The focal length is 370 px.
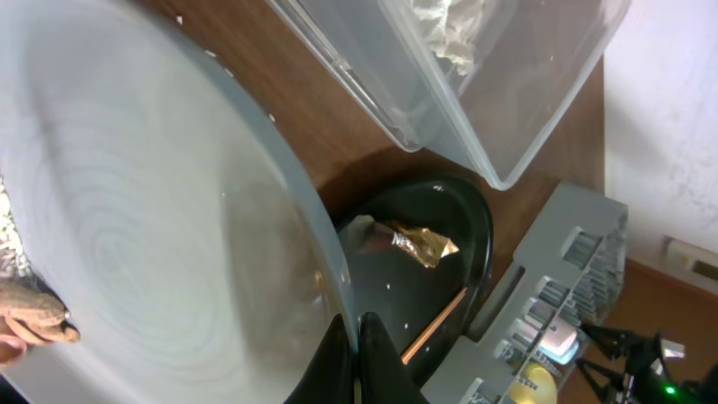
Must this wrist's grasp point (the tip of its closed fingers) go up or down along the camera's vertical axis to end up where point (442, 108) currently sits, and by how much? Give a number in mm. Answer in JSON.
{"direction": "up", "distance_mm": 85}

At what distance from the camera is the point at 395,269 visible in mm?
397

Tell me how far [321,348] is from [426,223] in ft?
1.116

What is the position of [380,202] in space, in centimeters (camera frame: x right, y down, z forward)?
(1.9, -0.1, 33.5)

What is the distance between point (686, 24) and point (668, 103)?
14.4cm

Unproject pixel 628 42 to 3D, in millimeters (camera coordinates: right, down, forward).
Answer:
(374, -225, 501)

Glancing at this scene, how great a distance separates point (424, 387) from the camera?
1.931ft

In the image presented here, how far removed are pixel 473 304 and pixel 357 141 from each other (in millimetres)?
390

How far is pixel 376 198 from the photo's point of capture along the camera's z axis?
0.326 meters

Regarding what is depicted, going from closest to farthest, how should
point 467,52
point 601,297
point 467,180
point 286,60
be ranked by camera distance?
point 286,60 → point 467,52 → point 467,180 → point 601,297

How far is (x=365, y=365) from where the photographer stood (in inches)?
2.69

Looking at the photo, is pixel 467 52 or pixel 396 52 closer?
pixel 396 52

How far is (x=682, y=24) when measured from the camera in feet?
1.442

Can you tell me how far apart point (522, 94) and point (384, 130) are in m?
0.112

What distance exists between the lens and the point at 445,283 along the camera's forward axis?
1.594ft

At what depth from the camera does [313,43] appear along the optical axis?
23.6cm

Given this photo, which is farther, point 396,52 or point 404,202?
point 404,202

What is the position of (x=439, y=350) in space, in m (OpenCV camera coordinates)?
(0.122, 0.228, 0.562)

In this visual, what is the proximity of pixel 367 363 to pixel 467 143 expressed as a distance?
0.173m

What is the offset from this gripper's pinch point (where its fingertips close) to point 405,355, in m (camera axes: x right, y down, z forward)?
(0.062, 0.170, 0.394)

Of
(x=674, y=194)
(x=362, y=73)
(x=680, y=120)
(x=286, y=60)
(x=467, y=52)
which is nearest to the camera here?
(x=286, y=60)

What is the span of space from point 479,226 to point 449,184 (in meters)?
0.108

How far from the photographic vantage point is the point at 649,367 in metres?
0.582

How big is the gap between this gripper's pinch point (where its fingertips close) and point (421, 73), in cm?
13.1

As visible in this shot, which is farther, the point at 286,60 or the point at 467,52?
the point at 467,52

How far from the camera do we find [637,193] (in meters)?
0.773

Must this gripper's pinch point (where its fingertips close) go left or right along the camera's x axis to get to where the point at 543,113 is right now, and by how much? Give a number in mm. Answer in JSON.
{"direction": "right", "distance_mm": 136}
